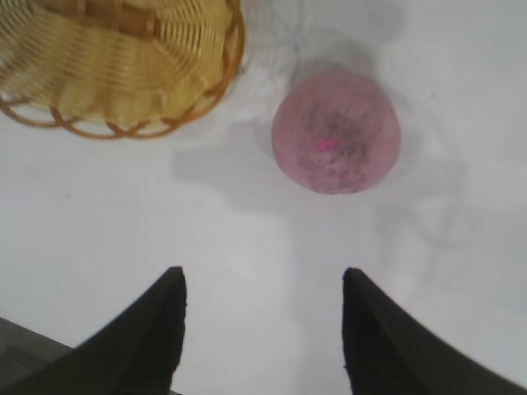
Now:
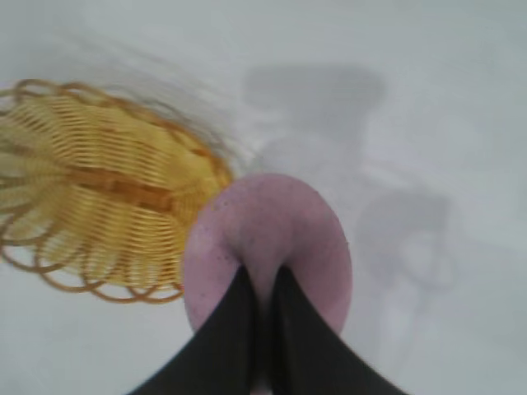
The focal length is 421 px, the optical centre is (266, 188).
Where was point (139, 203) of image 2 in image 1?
[118, 29]
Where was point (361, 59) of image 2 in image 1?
out of view
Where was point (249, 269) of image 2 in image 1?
moved
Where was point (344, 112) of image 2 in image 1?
out of view
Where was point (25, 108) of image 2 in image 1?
out of view
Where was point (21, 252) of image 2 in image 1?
out of view
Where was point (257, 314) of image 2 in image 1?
on the gripper
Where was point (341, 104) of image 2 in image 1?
out of view
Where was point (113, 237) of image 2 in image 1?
[89, 70]
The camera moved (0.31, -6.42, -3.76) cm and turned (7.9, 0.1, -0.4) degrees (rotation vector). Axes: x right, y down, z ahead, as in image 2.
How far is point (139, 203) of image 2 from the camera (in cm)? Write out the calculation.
Same point in image 1: (118, 29)
Lens distortion: small
With the camera's turn undone = (118, 29) rotated by (-7.9, -0.1, 0.4) degrees = (124, 91)
Parallax in y = 91 - 203 = -112 px
Pixels from centre = 91 - 188 = -97 px
Depth = (focal length * move down - pixels from centre * move ahead) / parallax = (421 * (-6.42) - (-97) * (-3.76)) / (-112) = (-2702.82 - 364.72) / (-112) = -3067.54 / (-112) = 27.4 cm
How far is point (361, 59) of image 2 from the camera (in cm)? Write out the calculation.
Same point in image 1: out of view, so can't triangulate
Estimated depth ~ 26.5 cm
